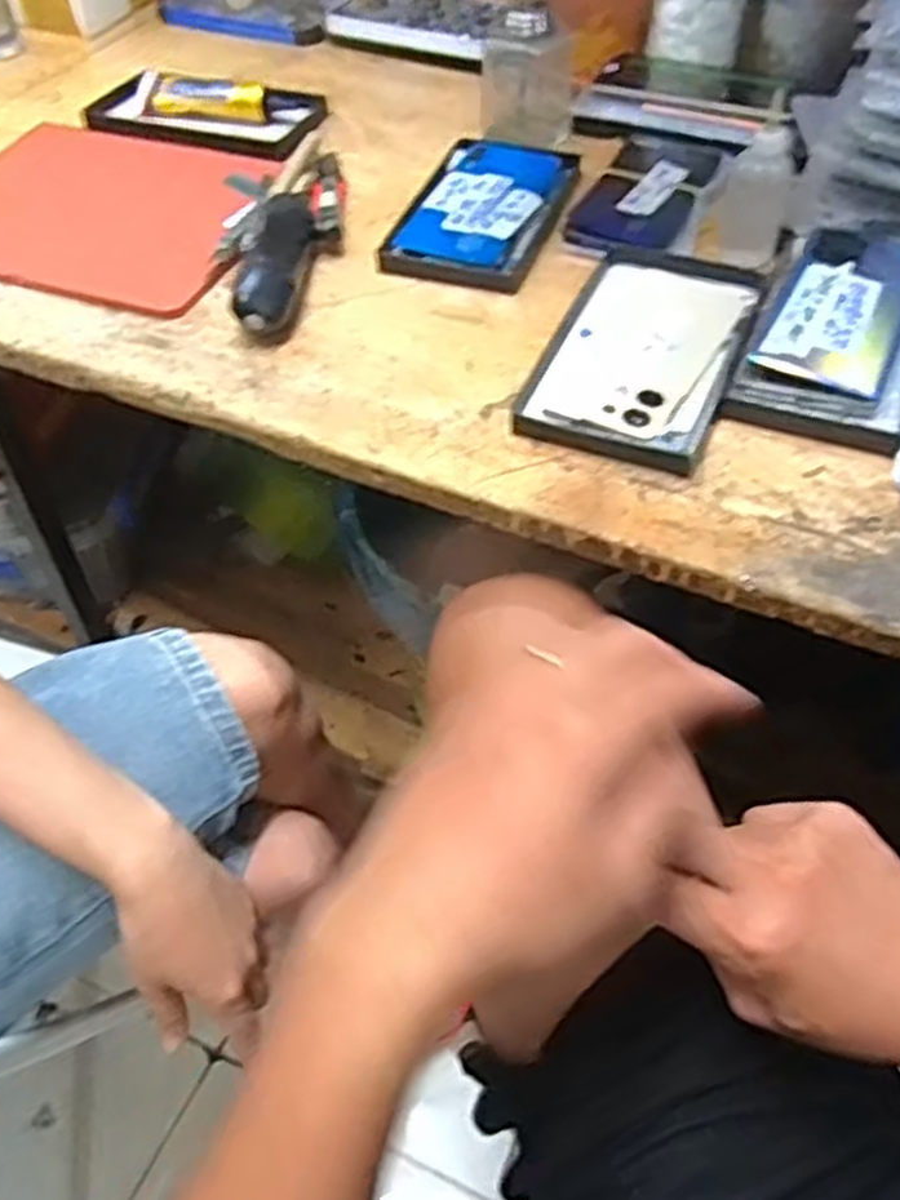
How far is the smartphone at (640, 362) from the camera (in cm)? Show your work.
Opposite edges: (677, 256), (599, 454)
True size parallel to the image plane: about 12.9 cm
Size in the image = sqrt((677 - 599)^2 + (454 - 256)^2) = 213 px
Focal length: about 1000 px
Distance = focal length * true size / size in the image = 1000 * 12.9 / 213 = 60.6 cm
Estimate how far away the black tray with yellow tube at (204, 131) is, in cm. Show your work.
Opposite edges: (98, 98), (314, 130)
True size parallel to the image plane: about 17.5 cm
Size in the image = sqrt((314 - 98)^2 + (130 - 98)^2) = 218 px
Distance = focal length * true size / size in the image = 1000 * 17.5 / 218 = 80.3 cm
